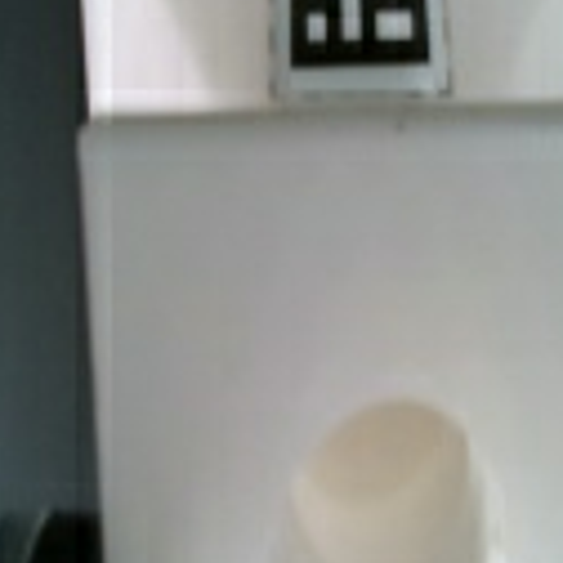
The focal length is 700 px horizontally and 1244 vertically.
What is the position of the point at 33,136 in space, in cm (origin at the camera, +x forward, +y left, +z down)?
(12.6, 4.3, -1.4)

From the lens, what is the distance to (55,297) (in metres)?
0.13

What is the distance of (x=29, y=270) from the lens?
0.13m

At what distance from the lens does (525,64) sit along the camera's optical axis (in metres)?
0.10

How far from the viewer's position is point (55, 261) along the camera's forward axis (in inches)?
5.15

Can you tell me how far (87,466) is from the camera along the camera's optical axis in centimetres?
13.9

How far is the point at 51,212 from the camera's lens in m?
0.13

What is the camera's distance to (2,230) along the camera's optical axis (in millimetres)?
130

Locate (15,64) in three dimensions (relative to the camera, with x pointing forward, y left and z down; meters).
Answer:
(0.124, 0.046, -0.021)

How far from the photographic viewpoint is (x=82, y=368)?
0.443 ft

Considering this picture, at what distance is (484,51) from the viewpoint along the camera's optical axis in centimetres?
9.3

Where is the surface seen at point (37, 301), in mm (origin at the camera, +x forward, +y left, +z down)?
(132, 44, 2)
